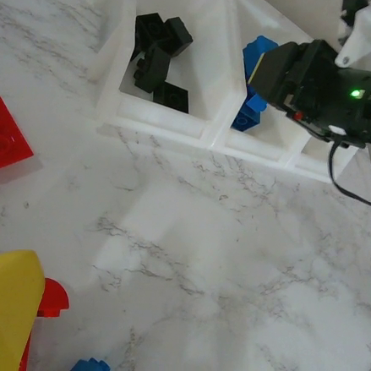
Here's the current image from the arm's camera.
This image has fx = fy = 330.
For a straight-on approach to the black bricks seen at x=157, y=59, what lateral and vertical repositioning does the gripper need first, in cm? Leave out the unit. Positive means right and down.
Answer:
[-5.2, -0.5]
